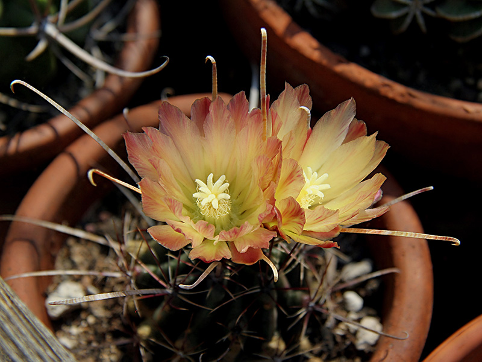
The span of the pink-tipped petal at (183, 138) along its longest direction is 3 centimeters.
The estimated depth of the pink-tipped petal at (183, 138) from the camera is 28 centimeters.
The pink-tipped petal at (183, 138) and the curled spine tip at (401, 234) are 9 centimeters apart.
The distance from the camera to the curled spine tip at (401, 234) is 26 centimeters.
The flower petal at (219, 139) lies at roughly 28 centimeters from the camera.
